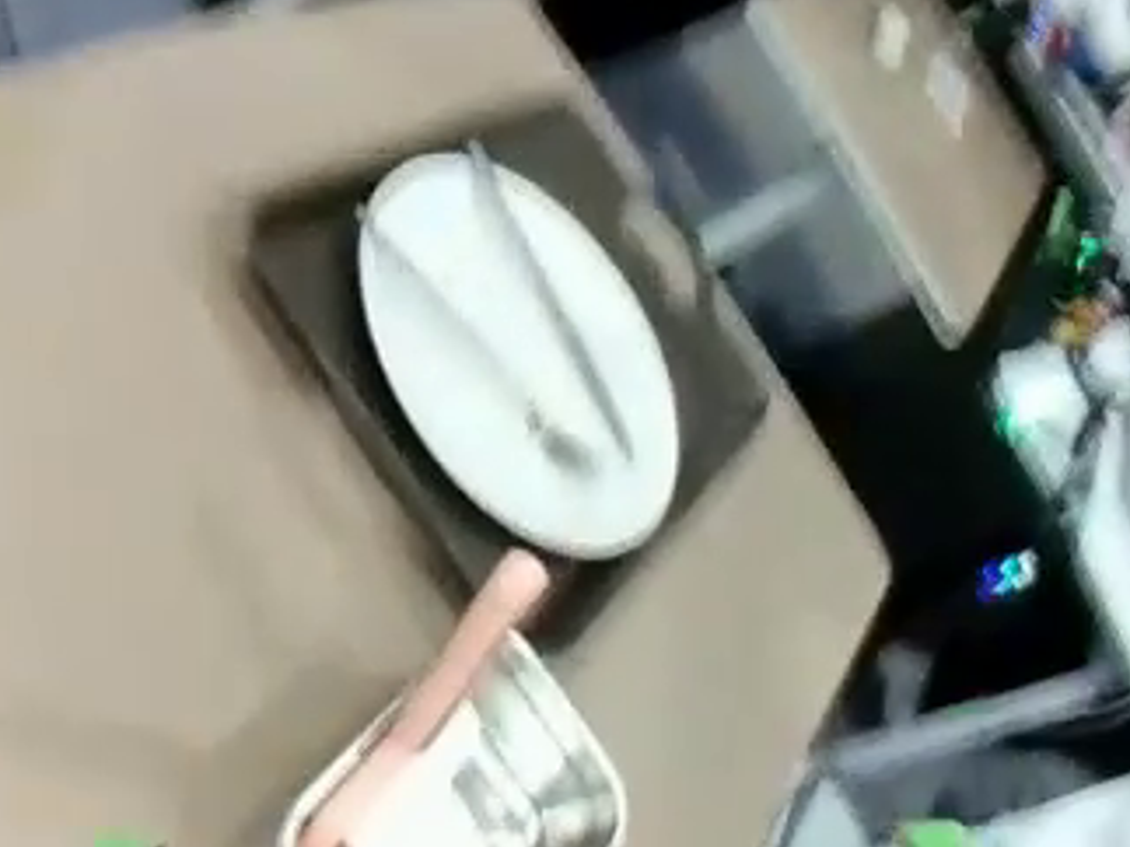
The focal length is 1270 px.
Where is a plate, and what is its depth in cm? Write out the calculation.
Location: (516, 355)
Endpoints: (396, 169), (644, 541)
Span in the image = √((644 - 396)² + (541 - 169)²) = 447 px
Actual span ≈ 26.2 cm
Distance = focal length · actual span / span in the image = 1270 · 26.2 / 447 = 74.4 cm
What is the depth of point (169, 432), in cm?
56.0
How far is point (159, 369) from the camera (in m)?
0.57
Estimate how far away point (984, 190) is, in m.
2.27
